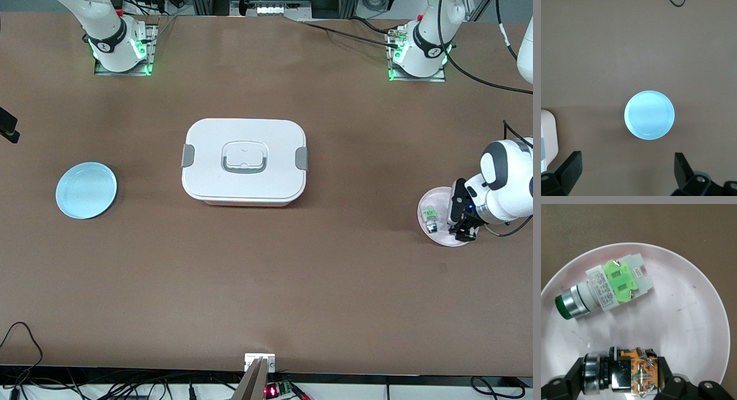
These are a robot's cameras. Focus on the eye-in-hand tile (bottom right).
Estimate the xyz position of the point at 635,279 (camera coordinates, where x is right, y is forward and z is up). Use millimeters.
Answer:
(-3, 136, 19)

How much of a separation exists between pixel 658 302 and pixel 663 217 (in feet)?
0.277

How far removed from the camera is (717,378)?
0.507ft

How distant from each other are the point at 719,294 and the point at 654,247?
0.275 feet

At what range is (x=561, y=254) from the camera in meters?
0.149

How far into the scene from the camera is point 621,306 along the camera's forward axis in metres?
0.157

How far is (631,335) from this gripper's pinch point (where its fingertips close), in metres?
0.033

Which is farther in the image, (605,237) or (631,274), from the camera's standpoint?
(605,237)

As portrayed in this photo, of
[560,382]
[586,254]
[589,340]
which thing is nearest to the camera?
[560,382]

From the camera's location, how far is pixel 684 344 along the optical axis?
16.4cm

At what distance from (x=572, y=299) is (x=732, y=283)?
6.13 inches

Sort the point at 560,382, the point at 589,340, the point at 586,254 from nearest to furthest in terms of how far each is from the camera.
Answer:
the point at 560,382
the point at 586,254
the point at 589,340

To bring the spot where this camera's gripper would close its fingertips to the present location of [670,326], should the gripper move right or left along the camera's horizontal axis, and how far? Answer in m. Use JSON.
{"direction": "right", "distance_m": 0.050}

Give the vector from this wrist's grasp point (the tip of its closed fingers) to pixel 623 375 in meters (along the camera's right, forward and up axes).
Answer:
(0.005, -0.037, 0.005)

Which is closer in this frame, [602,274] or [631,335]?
[602,274]

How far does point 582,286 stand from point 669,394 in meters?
0.098

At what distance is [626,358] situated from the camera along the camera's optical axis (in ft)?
0.428

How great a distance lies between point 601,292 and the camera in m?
0.127

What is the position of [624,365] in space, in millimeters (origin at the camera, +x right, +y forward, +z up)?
(-12, 128, -51)

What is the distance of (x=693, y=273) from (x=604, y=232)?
0.306 ft

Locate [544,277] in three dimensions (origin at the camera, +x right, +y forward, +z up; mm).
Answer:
(-92, 149, 24)

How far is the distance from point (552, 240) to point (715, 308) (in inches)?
6.69

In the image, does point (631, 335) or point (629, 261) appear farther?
point (631, 335)

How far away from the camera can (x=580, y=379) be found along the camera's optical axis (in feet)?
0.440

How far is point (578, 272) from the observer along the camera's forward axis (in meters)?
0.142

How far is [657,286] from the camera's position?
0.159 meters
